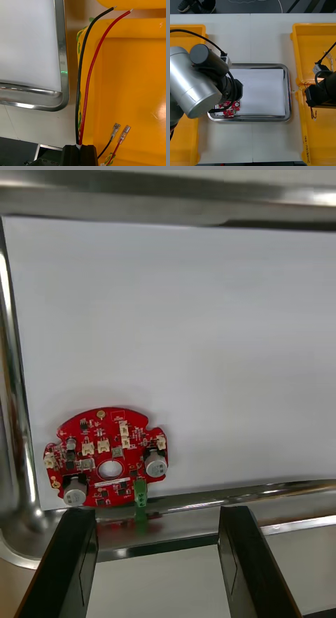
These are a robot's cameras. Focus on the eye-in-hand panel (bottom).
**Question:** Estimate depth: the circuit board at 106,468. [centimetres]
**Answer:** About 21.2 centimetres.

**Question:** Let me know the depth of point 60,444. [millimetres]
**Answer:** About 197 millimetres.

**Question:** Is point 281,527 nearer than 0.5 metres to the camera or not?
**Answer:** Yes.

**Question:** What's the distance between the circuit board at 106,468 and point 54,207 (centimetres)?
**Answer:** About 17.9 centimetres.

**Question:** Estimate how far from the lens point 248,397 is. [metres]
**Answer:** About 0.228 metres.

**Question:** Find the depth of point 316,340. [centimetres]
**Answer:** About 22.6 centimetres.

